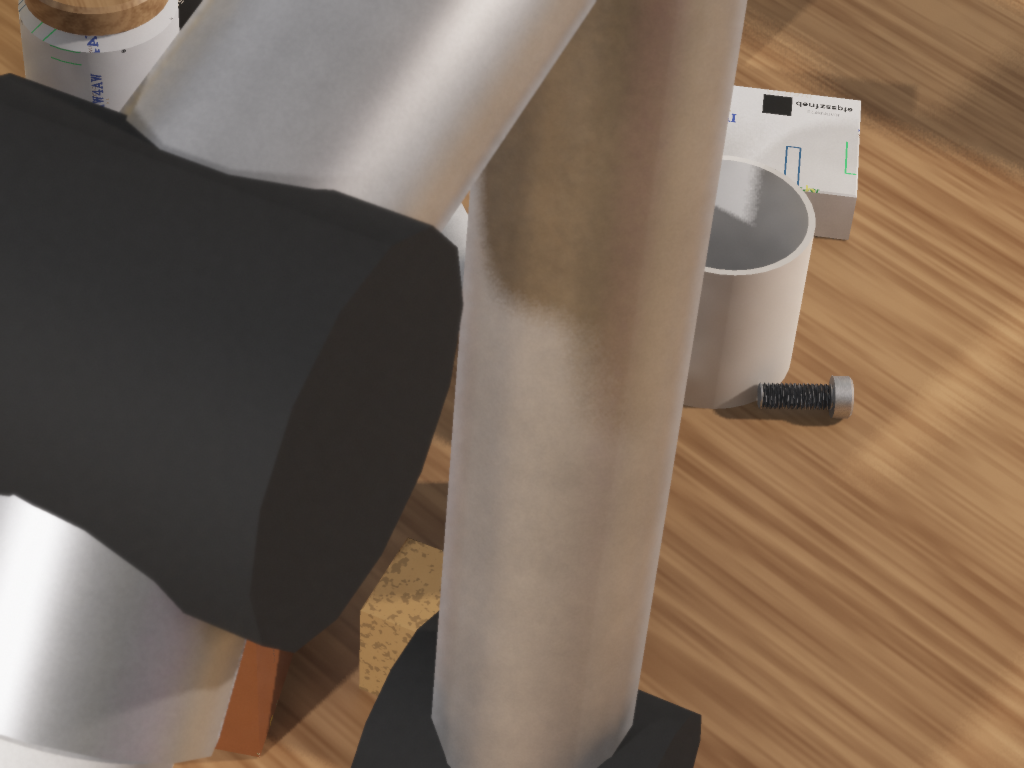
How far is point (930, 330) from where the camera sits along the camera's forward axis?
1.160 meters

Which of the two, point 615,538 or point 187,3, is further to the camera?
point 187,3

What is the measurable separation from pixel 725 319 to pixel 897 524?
0.370 ft

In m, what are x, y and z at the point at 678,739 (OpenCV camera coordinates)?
(0.054, 0.115, 0.824)

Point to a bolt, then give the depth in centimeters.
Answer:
[810, 396], 110.7 centimeters

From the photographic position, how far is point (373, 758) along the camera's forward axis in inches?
32.32

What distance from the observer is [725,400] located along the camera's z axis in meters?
1.115

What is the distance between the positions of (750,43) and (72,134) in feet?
2.833

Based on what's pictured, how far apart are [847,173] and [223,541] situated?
782 millimetres

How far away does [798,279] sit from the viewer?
1085 millimetres

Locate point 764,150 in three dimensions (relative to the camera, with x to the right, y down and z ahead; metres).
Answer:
(0.119, -0.110, 1.199)

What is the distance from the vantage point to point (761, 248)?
1.139 metres

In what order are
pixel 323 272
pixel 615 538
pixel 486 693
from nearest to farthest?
pixel 323 272
pixel 615 538
pixel 486 693

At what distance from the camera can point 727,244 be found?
1146 millimetres

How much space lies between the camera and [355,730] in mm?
986

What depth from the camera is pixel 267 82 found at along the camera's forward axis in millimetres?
480

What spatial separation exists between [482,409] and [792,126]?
545 mm

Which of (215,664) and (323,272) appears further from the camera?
(215,664)
